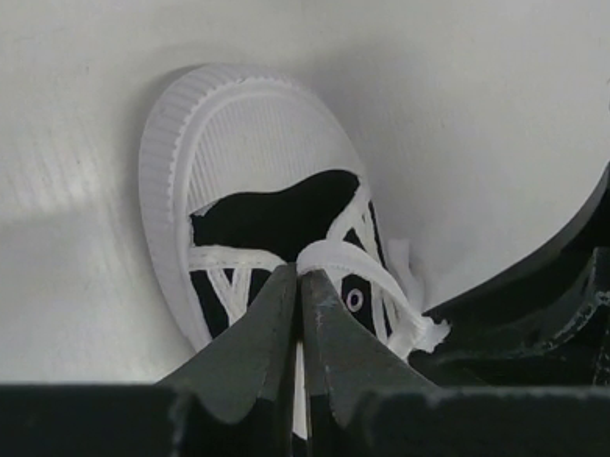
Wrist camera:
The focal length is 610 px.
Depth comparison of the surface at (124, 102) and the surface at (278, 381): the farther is the surface at (124, 102).
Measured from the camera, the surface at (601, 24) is 15.4in away.
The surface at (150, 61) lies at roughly 9.2in from the camera.
